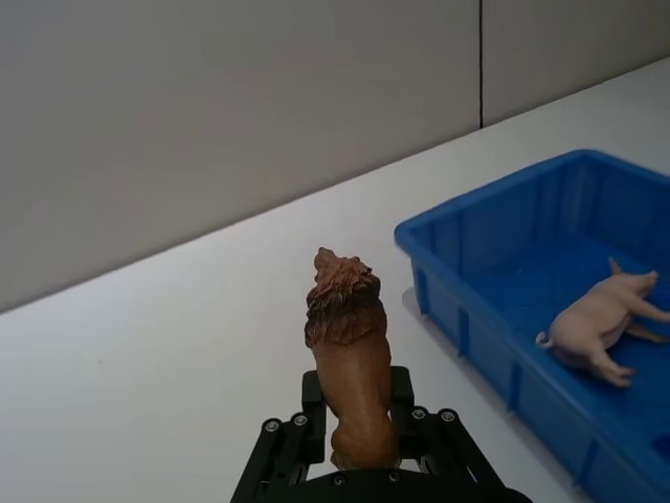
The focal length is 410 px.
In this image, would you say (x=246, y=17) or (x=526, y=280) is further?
(x=246, y=17)

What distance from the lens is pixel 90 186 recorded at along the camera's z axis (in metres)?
0.406

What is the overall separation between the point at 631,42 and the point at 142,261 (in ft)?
2.351

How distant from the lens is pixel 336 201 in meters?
0.452

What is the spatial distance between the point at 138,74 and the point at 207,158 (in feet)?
0.331

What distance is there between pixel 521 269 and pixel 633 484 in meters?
0.182

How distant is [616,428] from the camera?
15.3cm

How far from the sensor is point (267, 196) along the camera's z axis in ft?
1.594

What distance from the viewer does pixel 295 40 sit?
420 millimetres

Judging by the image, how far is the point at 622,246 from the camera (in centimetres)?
31.4

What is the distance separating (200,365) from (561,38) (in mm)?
591

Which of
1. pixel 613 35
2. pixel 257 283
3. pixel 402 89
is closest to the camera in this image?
pixel 257 283

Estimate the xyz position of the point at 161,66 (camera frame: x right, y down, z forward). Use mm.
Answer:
(-165, -168, 385)

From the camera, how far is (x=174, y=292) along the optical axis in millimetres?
375

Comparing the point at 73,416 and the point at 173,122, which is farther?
the point at 173,122

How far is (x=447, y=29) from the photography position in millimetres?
479

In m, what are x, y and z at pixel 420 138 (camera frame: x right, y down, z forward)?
(0.108, -0.138, 0.537)

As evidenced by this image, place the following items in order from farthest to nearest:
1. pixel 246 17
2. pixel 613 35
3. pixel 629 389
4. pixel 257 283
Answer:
1. pixel 613 35
2. pixel 246 17
3. pixel 257 283
4. pixel 629 389

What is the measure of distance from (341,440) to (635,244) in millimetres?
278

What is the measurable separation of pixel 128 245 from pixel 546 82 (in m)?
0.580

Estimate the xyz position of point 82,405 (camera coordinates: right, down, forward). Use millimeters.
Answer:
(-183, 114, 293)

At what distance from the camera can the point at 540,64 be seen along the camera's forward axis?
0.551 meters

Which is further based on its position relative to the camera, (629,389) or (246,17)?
(246,17)
